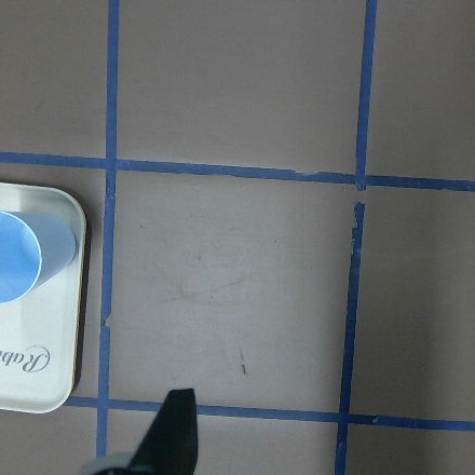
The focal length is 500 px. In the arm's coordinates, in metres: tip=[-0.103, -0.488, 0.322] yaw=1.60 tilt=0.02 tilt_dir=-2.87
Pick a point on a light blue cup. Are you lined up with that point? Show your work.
Light blue cup: pixel (10, 250)
Going straight down, the gripper lands at: (322, 248)
Offset right in the image ≈ -0.292 m
Offset up in the image ≈ 0.004 m
Image right, in the arm's axes = (cos(yaw), sin(yaw)) = (cos(1.60), sin(1.60)) = (-0.029, 1.000)
Image up, in the arm's axes = (-sin(yaw), cos(yaw)) = (-1.000, -0.029)
Move = offset right × image right + offset up × image up = -0.292 × (-0.029, 1.000) + 0.004 × (-1.000, -0.029) = (0.004, -0.292) m
Target = tip + move = (-0.103, -0.488) + (0.004, -0.292) = (-0.099, -0.780) m
Distance to move = √(0.004² + (-0.292)²) = 0.292 m
Lined up (within 0.02 m)? 0.292 ≥ 0.02, so no
